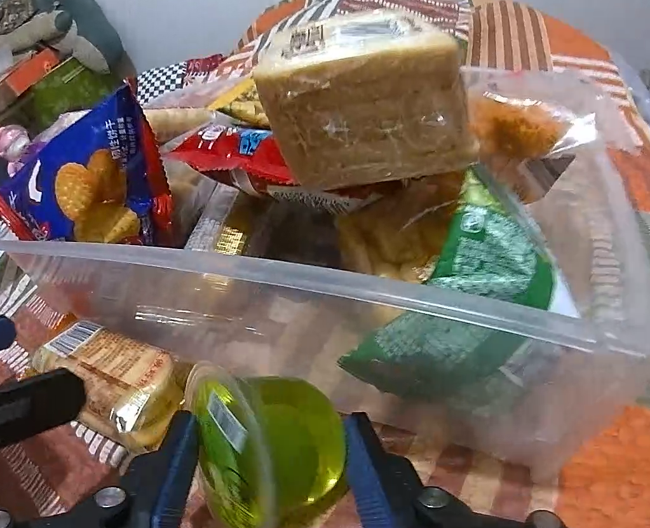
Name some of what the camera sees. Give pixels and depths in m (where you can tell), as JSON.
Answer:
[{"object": "green jelly cup", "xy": [272, 453], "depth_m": 0.092}, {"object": "wrapped bread block", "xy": [368, 110], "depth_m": 0.098}, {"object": "clear plastic bin", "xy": [406, 294]}, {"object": "blue cracker bag", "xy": [88, 186], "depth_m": 0.128}, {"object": "red packet", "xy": [228, 151], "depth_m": 0.144}, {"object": "green bag", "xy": [494, 248], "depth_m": 0.088}]

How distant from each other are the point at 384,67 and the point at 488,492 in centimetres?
12.5

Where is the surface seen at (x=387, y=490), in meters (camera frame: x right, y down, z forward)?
(0.015, 0.049, 0.076)

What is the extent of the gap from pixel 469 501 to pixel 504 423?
1.24 inches

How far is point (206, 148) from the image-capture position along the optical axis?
0.149 m

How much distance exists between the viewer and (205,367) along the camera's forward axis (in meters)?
0.110

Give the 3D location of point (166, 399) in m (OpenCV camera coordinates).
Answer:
(-0.056, 0.047, 0.125)

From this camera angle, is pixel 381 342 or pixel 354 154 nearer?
pixel 381 342

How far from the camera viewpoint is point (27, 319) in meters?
0.211

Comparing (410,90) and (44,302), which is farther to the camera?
(44,302)

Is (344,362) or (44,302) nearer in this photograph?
(344,362)

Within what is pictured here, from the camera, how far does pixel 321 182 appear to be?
0.116m

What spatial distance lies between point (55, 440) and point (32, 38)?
175.7 centimetres

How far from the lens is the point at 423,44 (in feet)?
0.283

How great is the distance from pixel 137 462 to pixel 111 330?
10.3cm

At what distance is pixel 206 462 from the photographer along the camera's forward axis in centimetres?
9.6

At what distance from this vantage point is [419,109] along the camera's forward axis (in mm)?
96

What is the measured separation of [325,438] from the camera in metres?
0.105
